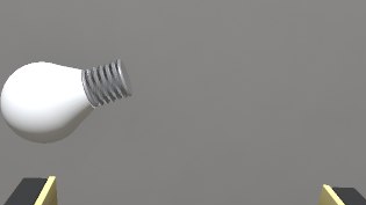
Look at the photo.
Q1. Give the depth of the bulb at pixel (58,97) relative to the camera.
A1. ~5.9 inches

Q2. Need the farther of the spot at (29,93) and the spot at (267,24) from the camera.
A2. the spot at (267,24)

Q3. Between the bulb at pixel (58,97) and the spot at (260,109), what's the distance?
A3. ~3.8 inches

